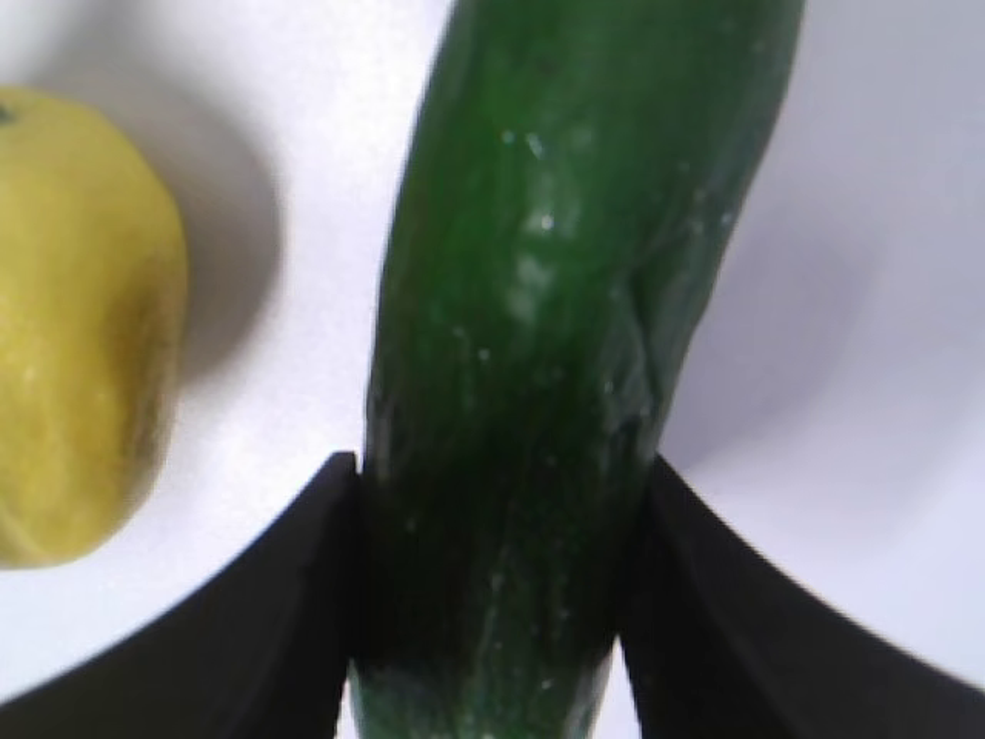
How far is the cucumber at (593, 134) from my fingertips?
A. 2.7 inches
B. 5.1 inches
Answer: A
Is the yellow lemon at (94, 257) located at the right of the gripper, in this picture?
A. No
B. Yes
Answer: A
